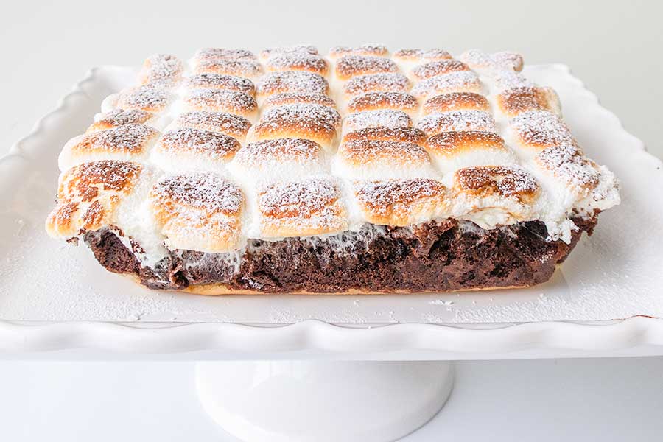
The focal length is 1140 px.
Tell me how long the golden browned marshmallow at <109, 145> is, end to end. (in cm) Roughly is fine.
4cm or so.
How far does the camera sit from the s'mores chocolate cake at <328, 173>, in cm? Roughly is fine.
Roughly 42cm from the viewpoint.
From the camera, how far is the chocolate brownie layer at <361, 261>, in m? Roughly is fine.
The camera is 0.41m from the chocolate brownie layer at <361, 261>.
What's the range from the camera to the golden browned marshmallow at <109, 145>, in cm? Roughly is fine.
I'd say 43cm.
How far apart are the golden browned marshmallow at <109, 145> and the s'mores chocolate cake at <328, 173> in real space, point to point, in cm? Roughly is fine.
Around 8cm, point to point.
